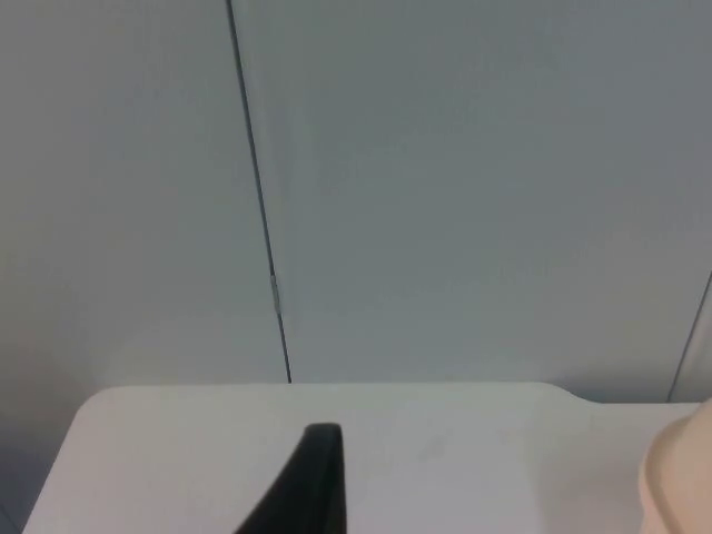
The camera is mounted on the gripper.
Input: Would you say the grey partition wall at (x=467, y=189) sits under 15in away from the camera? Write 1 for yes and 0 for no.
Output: 0
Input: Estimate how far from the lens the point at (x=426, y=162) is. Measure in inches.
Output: Approximately 21.9in.
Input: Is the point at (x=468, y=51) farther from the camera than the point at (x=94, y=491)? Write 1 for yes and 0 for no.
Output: 0
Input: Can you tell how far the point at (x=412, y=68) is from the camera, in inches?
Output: 20.0in, roughly.
